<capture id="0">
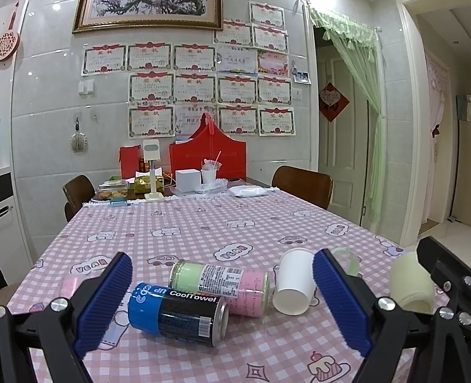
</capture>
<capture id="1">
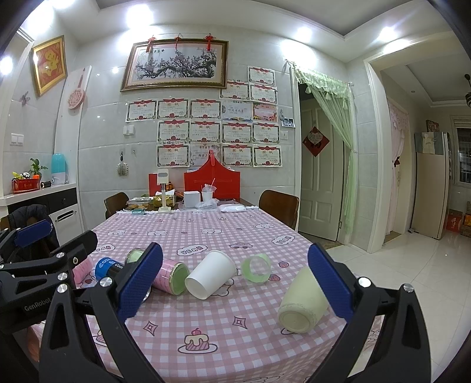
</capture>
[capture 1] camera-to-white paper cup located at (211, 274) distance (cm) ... 30.4
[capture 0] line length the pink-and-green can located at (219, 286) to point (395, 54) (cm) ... 251.8
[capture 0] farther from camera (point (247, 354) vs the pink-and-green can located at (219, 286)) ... pink-and-green can located at (219, 286)
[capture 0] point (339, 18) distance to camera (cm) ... 156.6
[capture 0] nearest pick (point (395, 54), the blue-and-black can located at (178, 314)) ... blue-and-black can located at (178, 314)
